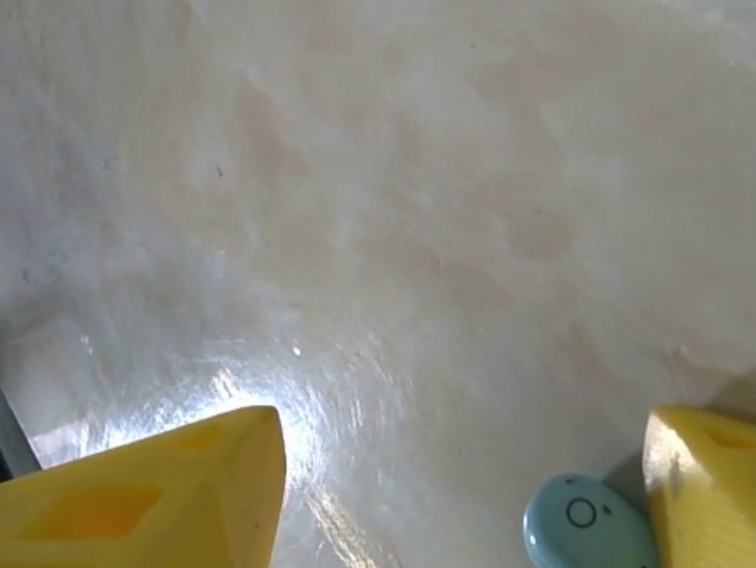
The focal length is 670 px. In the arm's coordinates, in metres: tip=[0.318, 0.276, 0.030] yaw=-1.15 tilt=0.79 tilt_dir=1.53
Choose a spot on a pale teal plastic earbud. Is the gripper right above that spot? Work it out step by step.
Pale teal plastic earbud: at (587, 538)
Spot straight below the gripper: (541, 397)
Error right in the image ≈ 0.015 m
Error up in the image ≈ -0.012 m
Image right, in the arm's axes = (cos(yaw), sin(yaw)) = (cos(-1.15), sin(-1.15)) = (0.408, -0.913)
Image up, in the arm's axes = (-sin(yaw), cos(yaw)) = (0.913, 0.408)
Move = error right · image right + error up · image up = 0.015 · (0.408, -0.913) + (-0.012) · (0.913, 0.408) = (-0.005, -0.019) m
New position = tip + move = (0.318, 0.276) + (-0.005, -0.019) = (0.313, 0.257) m
Length of the move = √((-0.005)² + (-0.019)²) = 0.01965 m
Lined up (within 0.02 m)? 0.01965 < 0.02, so yes
